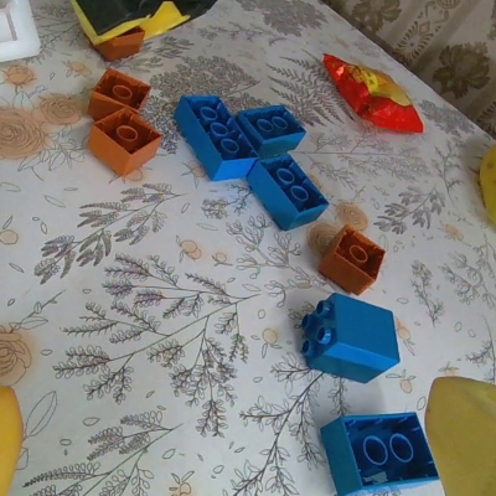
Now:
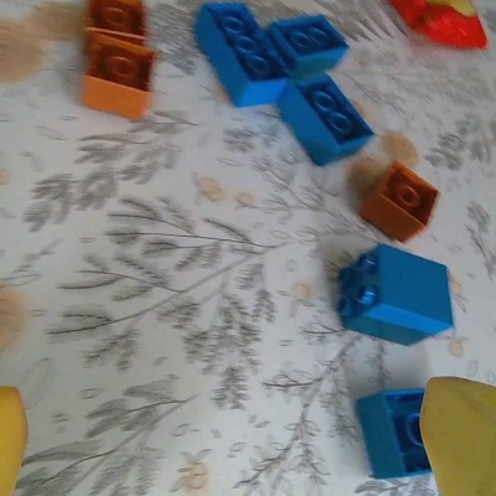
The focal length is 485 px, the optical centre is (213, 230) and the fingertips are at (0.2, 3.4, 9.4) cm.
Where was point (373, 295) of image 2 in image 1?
[331, 336]
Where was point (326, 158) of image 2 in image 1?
[289, 223]
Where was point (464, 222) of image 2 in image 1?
[409, 278]
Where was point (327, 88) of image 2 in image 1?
[289, 165]
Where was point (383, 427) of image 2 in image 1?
[345, 451]
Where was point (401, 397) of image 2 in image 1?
[357, 424]
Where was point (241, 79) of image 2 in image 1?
[215, 158]
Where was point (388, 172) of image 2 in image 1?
[341, 235]
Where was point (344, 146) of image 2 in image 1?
[303, 214]
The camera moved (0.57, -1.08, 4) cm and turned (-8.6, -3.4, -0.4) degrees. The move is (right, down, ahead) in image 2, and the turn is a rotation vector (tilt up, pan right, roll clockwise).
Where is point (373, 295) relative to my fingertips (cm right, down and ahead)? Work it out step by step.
In image 1: (331, 336)
Lens distortion: small
With the camera's turn undone = (331, 336) rotated by (8.6, 3.4, 0.4) degrees = (359, 264)
Parallax in y = 264 - 295 = -31 px
Pixels from centre = 264 - 230 = 34 px
Depth = (focal length × move down - pixels from centre × move ahead) / parallax = (485 × (-1.08) - 34 × 4) / (-31) = (-523.8 - 136) / (-31) = -659.8 / (-31) = 21.3 cm
Right of the camera = (x - centre x) × depth / focal length = (373 - 213) × 21.3 / 485 = 7.0 cm
Down from the camera = (y - centre y) × depth / focal length = (295 - 230) × 21.3 / 485 = 2.9 cm
Offset = (right, down, depth) - fingertips = (7.0, 2.9, 21.3) - (0.2, 3.4, 9.4) = (6.8, -0.5, 11.9) cm
Between the fingers? no
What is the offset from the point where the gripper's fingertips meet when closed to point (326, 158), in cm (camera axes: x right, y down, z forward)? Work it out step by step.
In image 1: (289, 223)
Lens distortion: small
With the camera's turn undone = (289, 223) rotated by (8.6, 3.4, 0.4) degrees = (320, 150)
Parallax in y = 150 - 158 = -8 px, too small to triangulate
Estimated depth ≈ 26.7 cm
Right of the camera = (x - centre x) × depth / focal length = (326 - 213) × 26.7 / 485 = 6.2 cm
Down from the camera = (y - centre y) × depth / focal length = (158 - 230) × 26.7 / 485 = -4.0 cm
Offset = (right, down, depth) - fingertips = (6.2, -4.0, 26.7) - (0.2, 3.4, 9.4) = (6.0, -7.4, 17.3) cm
Between the fingers? no
